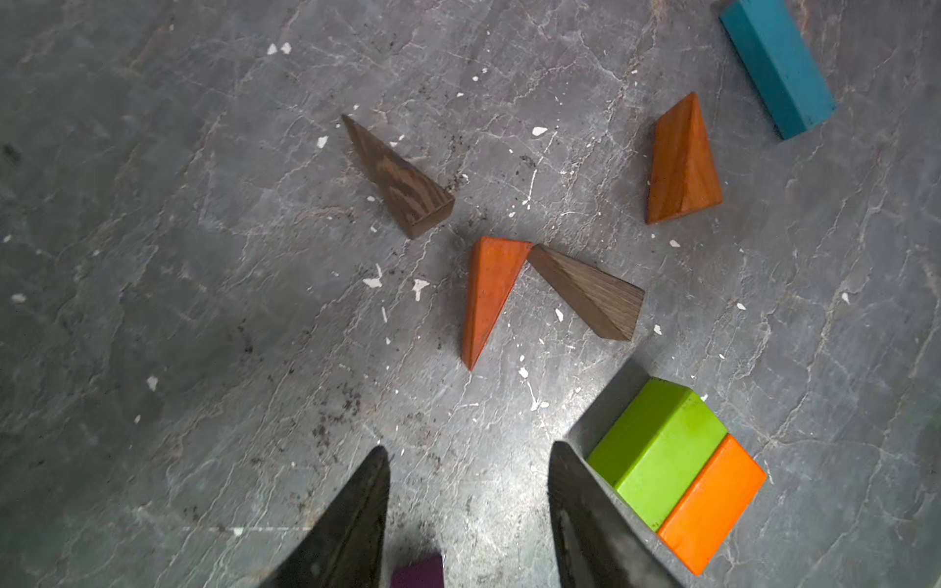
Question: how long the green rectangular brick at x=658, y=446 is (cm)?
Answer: 5.8 cm

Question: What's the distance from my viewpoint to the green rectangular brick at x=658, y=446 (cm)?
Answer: 15.4 cm

